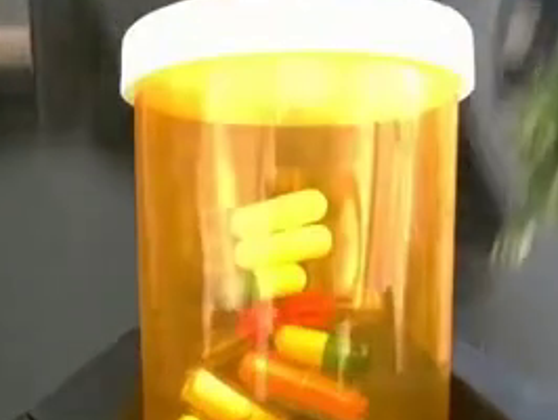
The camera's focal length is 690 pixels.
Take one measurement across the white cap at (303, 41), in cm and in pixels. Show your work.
Actual size ≈ 4.3 cm
Edges: (122, 44), (470, 39)
Size in pixels = sqrt((470 - 122)^2 + (44 - 39)^2) = 348 px
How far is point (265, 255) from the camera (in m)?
0.079
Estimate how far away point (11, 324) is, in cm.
41.7
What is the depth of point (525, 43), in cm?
21.0
